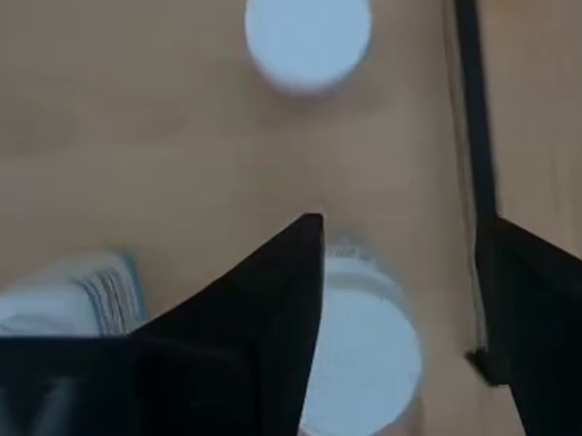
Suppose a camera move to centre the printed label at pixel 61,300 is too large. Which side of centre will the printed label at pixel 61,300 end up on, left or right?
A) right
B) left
A)
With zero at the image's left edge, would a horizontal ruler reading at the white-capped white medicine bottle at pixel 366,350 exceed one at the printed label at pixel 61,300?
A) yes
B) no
A)
